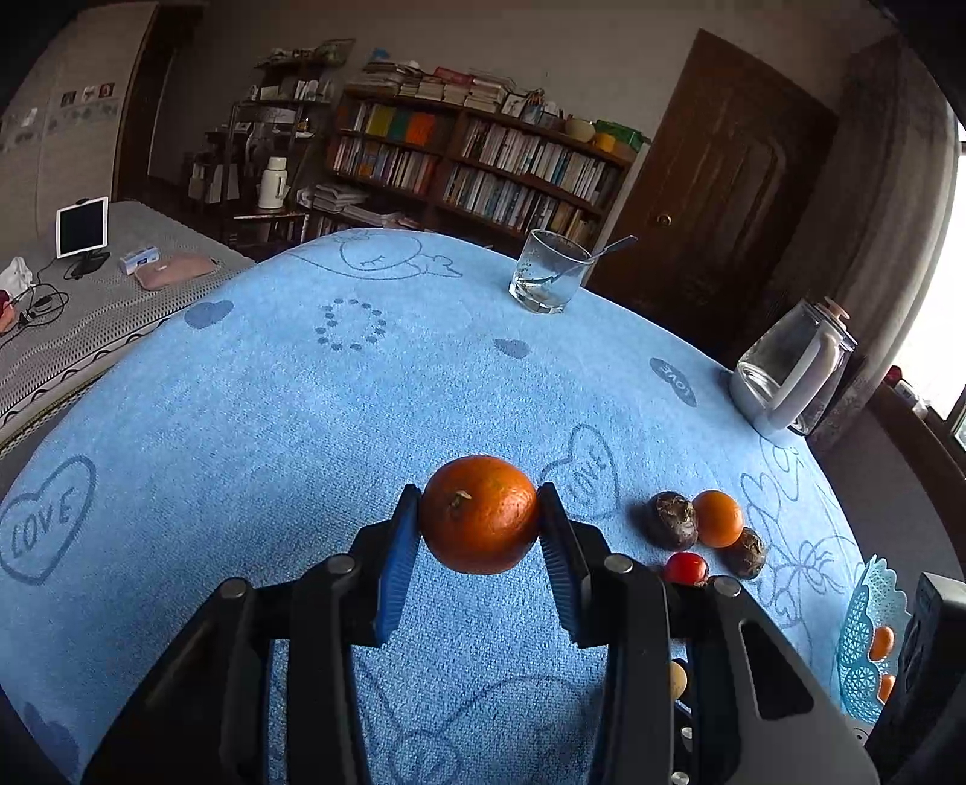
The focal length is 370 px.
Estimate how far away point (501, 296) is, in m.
0.379
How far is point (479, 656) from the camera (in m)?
0.122
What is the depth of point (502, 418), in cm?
23.3
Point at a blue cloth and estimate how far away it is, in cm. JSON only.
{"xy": [273, 421], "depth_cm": 16.6}
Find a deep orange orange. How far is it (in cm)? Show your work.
Location: (477, 508)
Edge pixels: (419, 514), (537, 514)
Span in pixels = 537 - 419 = 118 px
Actual span: about 3.5 cm
Depth = focal length * actual span / span in pixels = 370 * 3.5 / 118 = 11.0 cm
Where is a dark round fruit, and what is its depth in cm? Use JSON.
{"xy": [742, 557], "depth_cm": 18.9}
